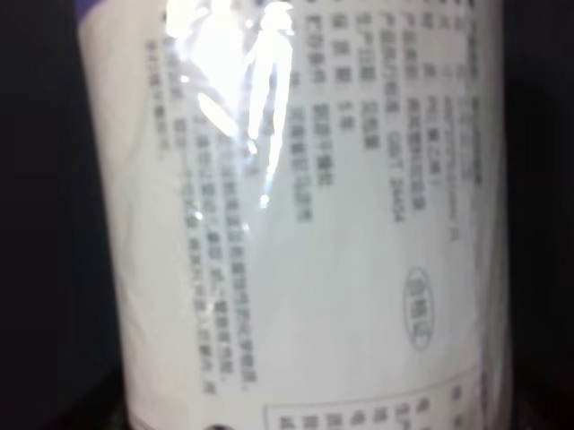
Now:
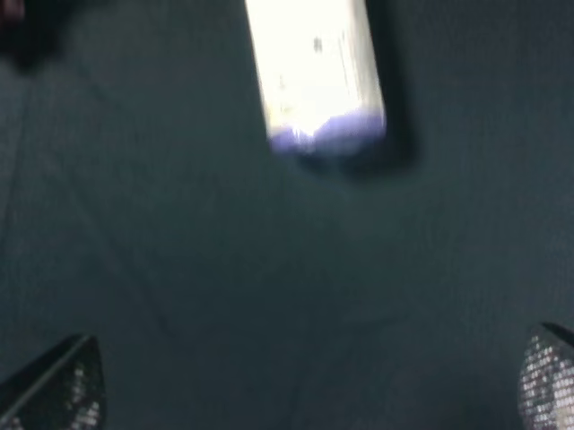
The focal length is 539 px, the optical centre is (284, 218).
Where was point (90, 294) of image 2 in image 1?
out of view
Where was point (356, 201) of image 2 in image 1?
out of view
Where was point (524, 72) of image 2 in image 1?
out of view
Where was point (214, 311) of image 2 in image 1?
out of view
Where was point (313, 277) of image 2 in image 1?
out of view
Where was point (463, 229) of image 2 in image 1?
out of view
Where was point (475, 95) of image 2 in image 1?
out of view
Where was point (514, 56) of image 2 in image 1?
out of view
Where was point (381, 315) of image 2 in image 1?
out of view
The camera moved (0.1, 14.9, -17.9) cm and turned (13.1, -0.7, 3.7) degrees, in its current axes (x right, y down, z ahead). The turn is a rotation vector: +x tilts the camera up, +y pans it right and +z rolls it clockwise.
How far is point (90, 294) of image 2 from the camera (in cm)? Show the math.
In image 1: out of view, so can't triangulate
Depth ≈ 34.2 cm
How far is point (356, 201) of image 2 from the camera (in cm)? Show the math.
In image 1: out of view, so can't triangulate
Depth ≈ 34.8 cm
